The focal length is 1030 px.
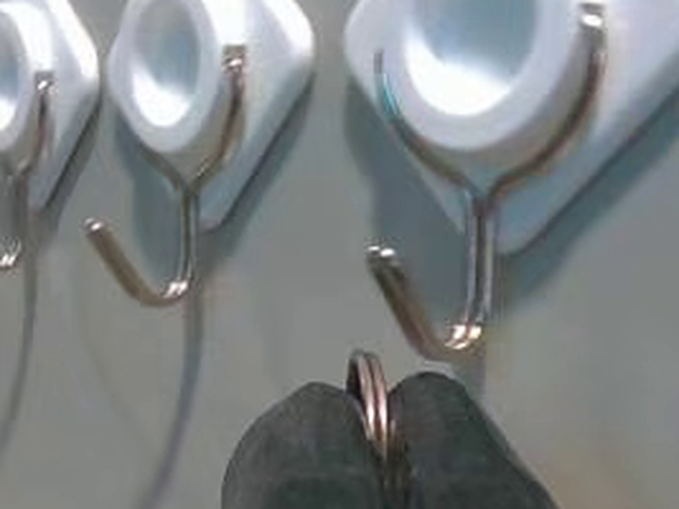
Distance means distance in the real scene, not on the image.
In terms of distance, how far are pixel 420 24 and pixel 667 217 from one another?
0.038 meters

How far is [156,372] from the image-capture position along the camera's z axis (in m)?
0.185

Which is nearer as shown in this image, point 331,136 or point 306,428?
point 306,428

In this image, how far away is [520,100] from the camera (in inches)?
4.61

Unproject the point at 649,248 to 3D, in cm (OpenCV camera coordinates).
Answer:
(3.5, -0.1, 11.6)

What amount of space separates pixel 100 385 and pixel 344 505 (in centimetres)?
13.7

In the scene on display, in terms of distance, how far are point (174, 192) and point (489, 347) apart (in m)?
0.069

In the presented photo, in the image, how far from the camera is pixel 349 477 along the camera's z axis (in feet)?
0.247

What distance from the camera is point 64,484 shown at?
214 mm

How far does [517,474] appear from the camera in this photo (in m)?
0.079

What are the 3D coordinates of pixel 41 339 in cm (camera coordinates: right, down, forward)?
(-6.4, 1.8, 21.5)

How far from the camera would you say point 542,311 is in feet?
0.411

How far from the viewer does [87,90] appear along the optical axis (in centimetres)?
19.1

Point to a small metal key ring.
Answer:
[367, 393]

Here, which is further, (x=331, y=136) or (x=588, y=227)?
(x=331, y=136)

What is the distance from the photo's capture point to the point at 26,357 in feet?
0.723

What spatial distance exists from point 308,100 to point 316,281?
27 mm
